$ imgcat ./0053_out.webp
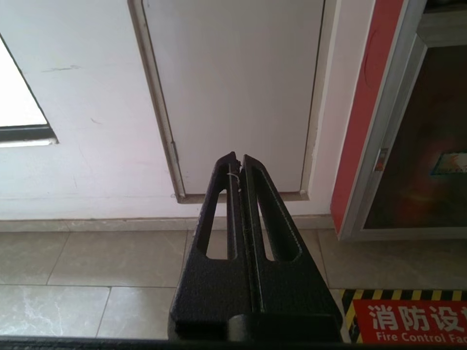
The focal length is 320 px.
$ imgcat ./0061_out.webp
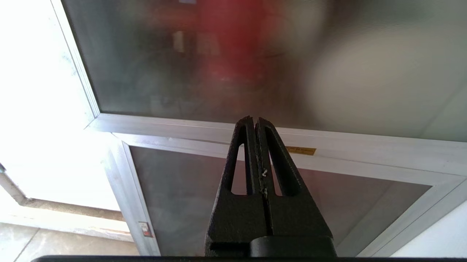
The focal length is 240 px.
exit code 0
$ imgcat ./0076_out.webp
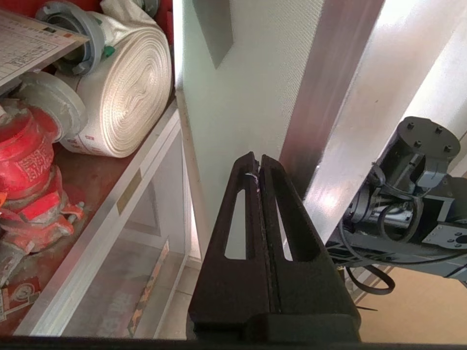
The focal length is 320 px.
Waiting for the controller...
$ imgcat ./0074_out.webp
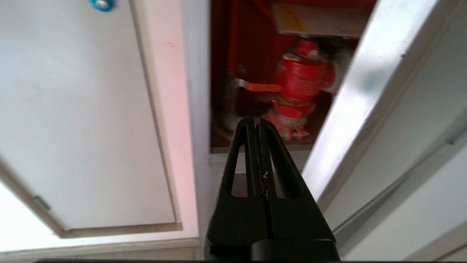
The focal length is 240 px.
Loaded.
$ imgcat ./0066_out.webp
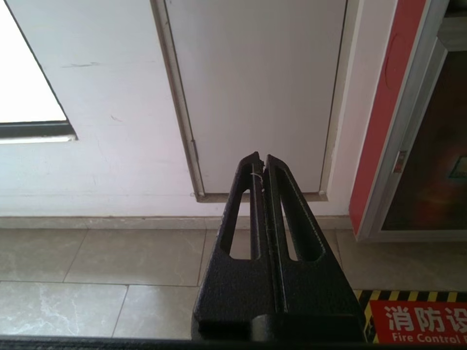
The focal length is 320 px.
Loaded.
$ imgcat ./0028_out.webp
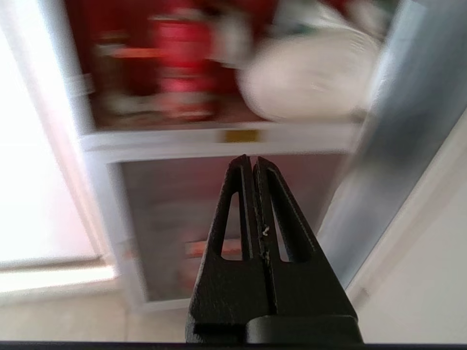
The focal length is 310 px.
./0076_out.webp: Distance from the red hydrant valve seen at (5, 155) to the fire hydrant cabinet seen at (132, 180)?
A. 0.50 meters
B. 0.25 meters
B.
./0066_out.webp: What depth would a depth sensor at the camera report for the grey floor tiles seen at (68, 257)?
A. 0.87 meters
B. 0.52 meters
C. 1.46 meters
C.
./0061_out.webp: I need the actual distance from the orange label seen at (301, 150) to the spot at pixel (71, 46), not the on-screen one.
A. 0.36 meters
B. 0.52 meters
A.
